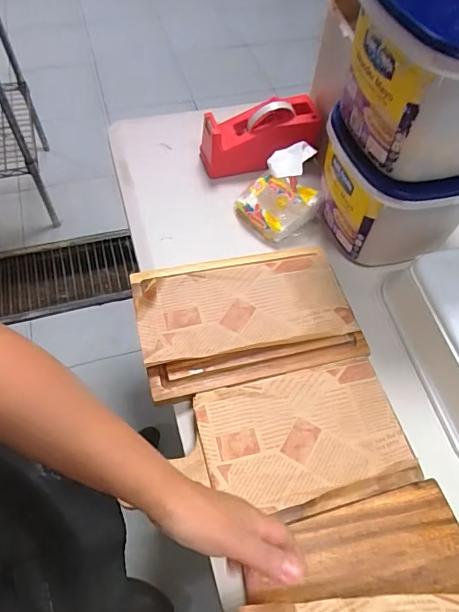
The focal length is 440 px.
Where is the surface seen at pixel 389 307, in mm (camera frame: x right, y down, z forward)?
(252, 2, 690)

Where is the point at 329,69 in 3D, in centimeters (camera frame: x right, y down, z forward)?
(16.6, -39.3, 72.4)

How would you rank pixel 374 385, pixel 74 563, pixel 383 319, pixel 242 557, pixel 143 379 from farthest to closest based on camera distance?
pixel 143 379, pixel 383 319, pixel 374 385, pixel 74 563, pixel 242 557

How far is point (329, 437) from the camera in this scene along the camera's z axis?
54.4 centimetres

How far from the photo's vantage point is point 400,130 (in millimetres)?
512

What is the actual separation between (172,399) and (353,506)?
0.811 ft

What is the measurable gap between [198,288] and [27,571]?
39.1 cm

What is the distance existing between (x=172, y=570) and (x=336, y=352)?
2.773 feet

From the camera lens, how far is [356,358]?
1.998ft

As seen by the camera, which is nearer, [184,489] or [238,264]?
[184,489]

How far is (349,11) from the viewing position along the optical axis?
27.70 inches

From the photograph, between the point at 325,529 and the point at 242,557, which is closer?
the point at 242,557

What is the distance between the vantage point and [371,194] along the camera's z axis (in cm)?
59.5

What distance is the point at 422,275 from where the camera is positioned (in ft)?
1.986

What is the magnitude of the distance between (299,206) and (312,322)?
0.211m

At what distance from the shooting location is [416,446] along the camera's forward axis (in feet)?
1.826

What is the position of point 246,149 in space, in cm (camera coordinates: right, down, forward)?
(3.1, -27.8, 78.2)

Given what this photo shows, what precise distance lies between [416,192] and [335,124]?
0.173 m

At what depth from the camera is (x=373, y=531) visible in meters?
0.491

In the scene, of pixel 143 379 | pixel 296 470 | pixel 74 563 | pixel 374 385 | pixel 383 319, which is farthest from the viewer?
pixel 143 379

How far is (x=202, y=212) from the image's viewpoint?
799 mm

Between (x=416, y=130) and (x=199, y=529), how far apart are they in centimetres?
47.4
